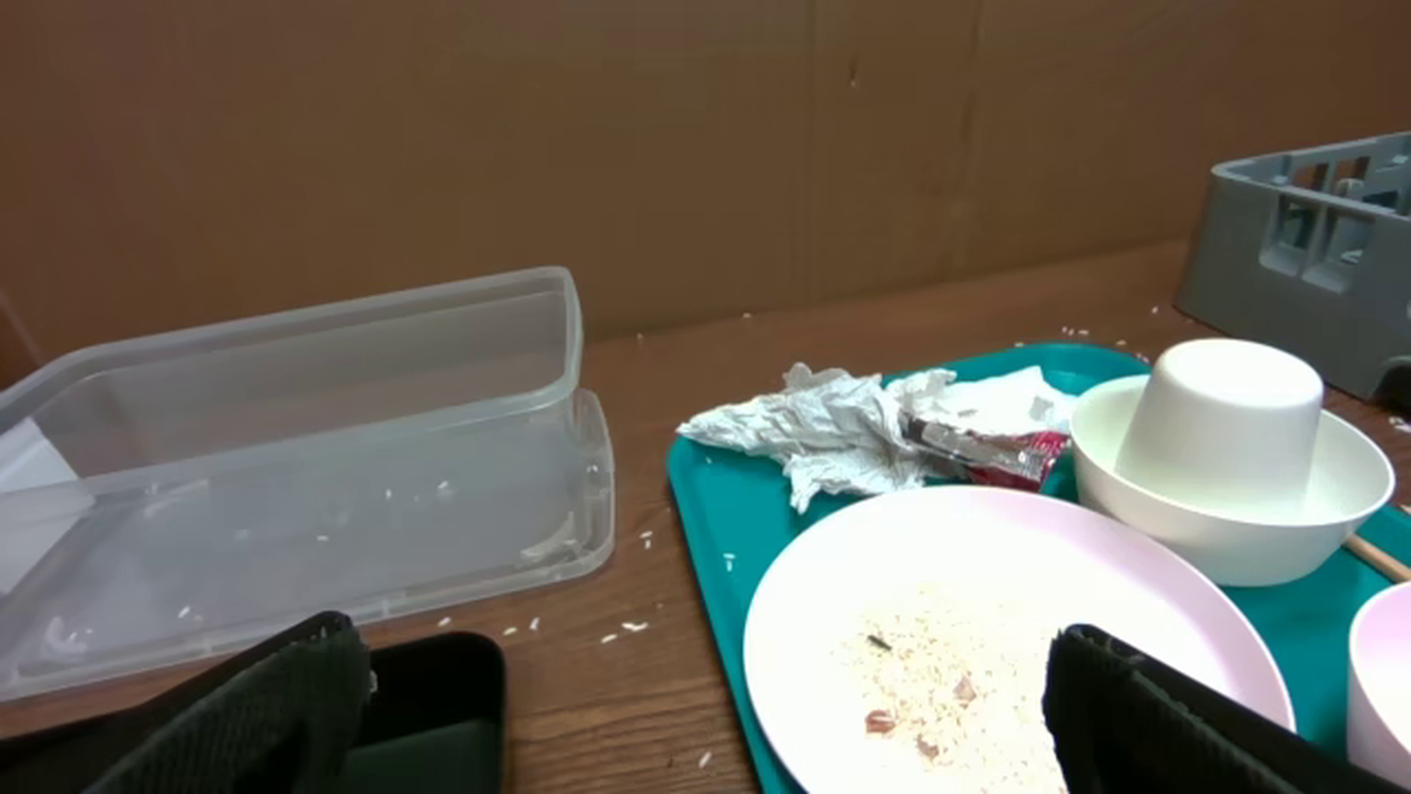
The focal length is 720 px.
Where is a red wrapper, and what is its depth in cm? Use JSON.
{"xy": [1006, 462], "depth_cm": 34.3}
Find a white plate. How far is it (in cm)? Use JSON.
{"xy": [953, 532], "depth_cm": 33.0}
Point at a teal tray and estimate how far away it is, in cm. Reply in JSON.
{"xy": [741, 521], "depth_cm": 37.8}
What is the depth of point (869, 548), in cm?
32.6
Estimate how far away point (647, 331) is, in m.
0.62
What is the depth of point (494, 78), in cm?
50.7
